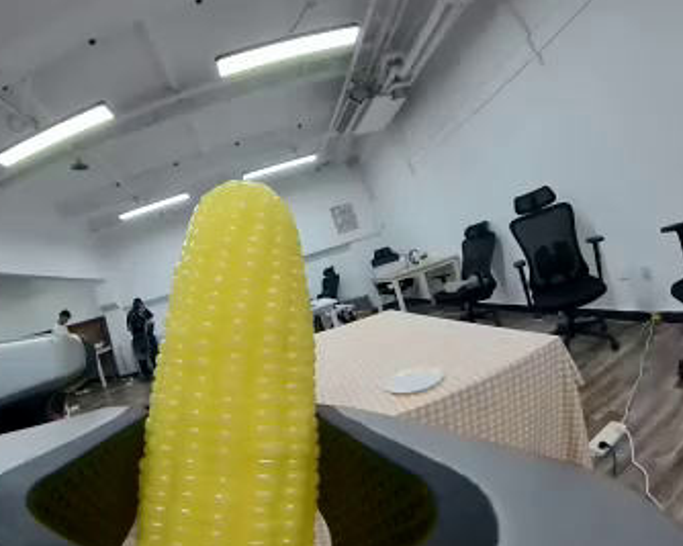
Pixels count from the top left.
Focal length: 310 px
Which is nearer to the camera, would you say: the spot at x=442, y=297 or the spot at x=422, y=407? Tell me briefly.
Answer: It's the spot at x=422, y=407.
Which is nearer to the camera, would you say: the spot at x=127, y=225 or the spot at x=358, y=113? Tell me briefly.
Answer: It's the spot at x=358, y=113.
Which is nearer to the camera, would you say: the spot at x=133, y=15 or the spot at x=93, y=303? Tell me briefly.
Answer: It's the spot at x=133, y=15.
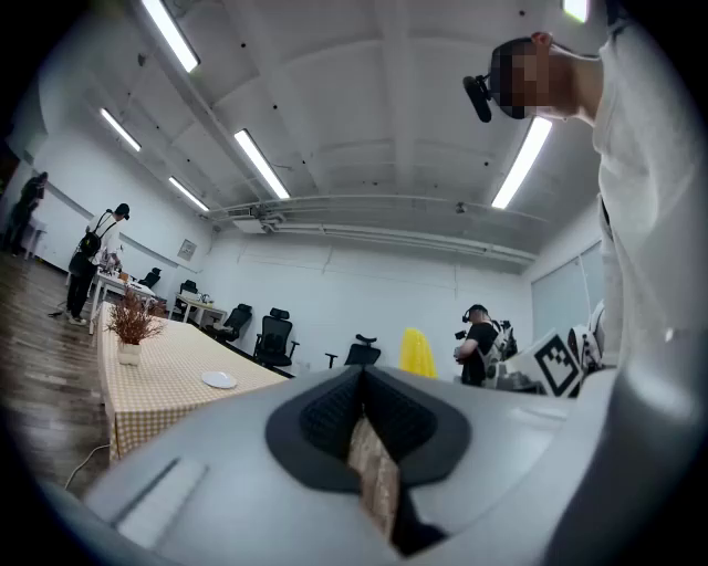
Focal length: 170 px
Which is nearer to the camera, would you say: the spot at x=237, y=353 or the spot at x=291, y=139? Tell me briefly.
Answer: It's the spot at x=291, y=139.
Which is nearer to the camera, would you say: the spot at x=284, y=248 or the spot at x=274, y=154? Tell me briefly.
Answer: It's the spot at x=274, y=154.
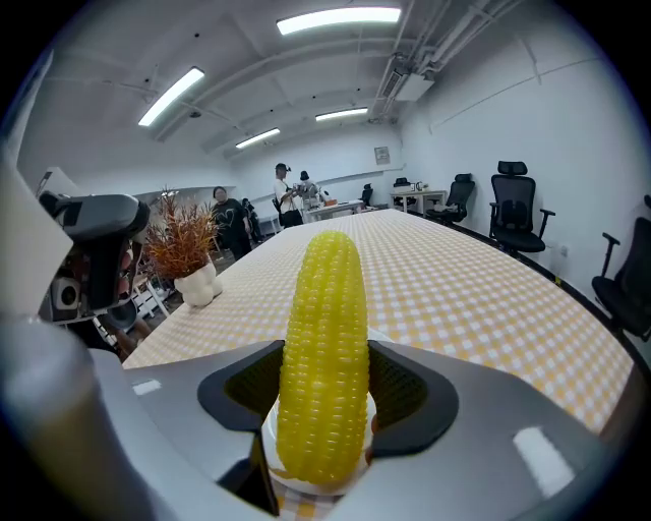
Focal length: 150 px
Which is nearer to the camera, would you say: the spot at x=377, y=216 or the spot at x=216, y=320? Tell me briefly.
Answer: It's the spot at x=216, y=320.
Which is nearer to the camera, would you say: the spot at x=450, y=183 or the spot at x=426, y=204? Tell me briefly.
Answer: It's the spot at x=450, y=183.
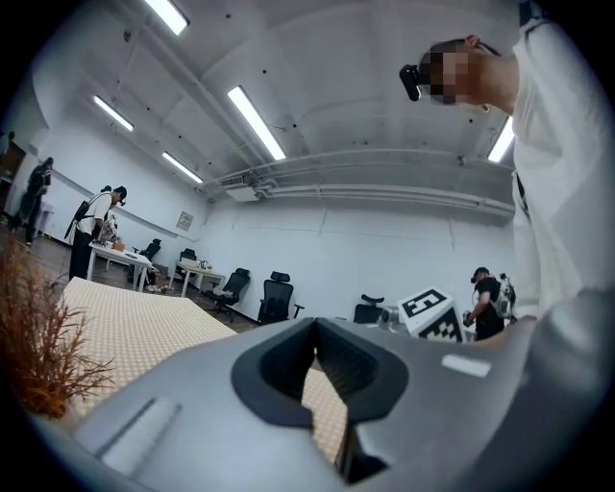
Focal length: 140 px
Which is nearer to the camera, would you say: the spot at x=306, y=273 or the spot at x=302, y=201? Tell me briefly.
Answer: It's the spot at x=306, y=273.
